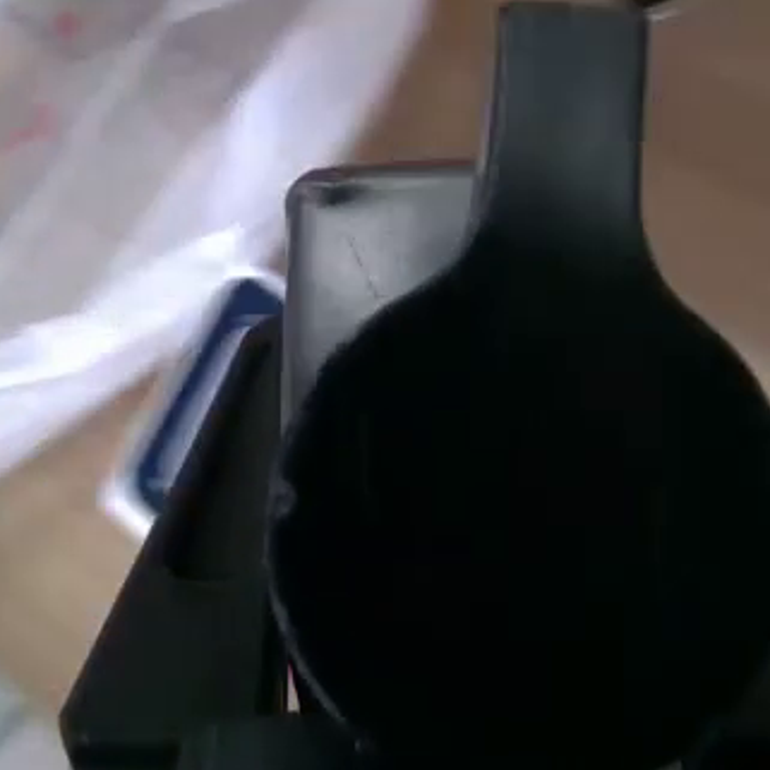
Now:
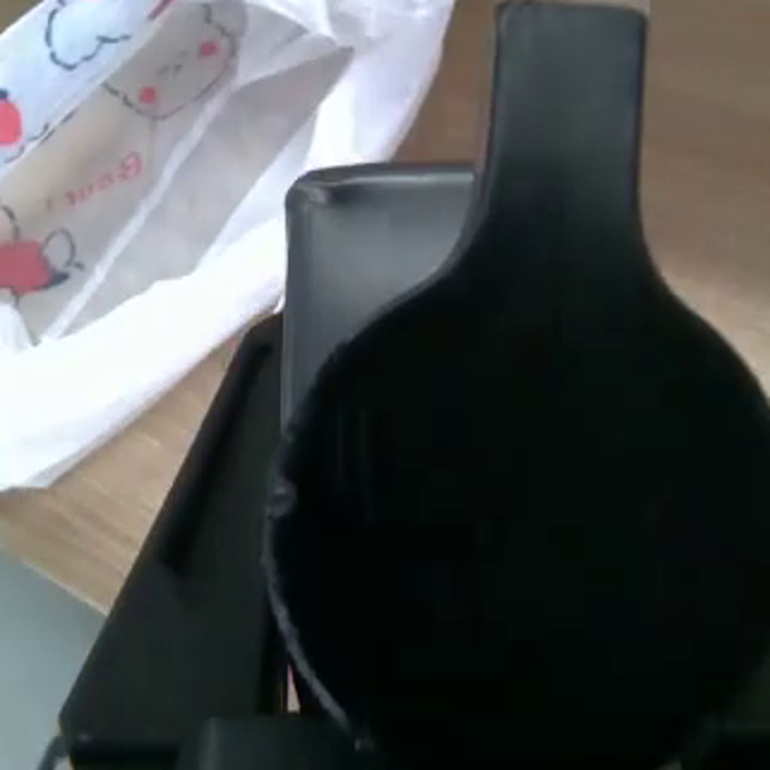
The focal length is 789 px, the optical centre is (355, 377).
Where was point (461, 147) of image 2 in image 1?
[446, 136]
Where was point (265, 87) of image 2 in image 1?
[200, 27]
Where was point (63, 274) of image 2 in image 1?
out of view
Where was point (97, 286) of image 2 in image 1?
[1, 276]
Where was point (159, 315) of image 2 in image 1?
[28, 368]
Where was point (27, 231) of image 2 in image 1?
out of view
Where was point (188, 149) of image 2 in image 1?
[105, 105]
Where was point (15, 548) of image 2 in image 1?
out of view
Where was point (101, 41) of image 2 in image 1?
out of view
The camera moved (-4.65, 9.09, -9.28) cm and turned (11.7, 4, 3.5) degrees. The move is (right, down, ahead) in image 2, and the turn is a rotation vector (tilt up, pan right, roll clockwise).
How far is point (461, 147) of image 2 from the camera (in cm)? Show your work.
Same point in image 1: (446, 136)
Lens distortion: small
With the camera's turn undone = (446, 136) rotated by (-11.7, -4, -3.5) degrees = (378, 302)
Parallax in y = 302 − 147 = 155 px
Pixels from centre = 302 − 377 = -75 px
Depth = (focal length × move down − pixels from centre × move ahead) / parallax = (789 × 9.09 − (-75) × (-9.28)) / 155 = (7172.01 − 696) / 155 = 6476.01 / 155 = 41.8 cm
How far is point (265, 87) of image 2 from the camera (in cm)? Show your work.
Same point in image 1: (200, 27)
Lens distortion: small
With the camera's turn undone = (200, 27) rotated by (-11.7, -4, -3.5) degrees = (138, 213)
Parallax in x = 138 − 265 = -127 px
Pixels from centre = 138 − 355 = -217 px
Depth = (focal length × move right − pixels from centre × move ahead) / parallax = (789 × (-4.65) − (-217) × (-9.28)) / (-127) = (-3668.85 − 2013.76) / (-127) = -5682.61 / (-127) = 44.7 cm
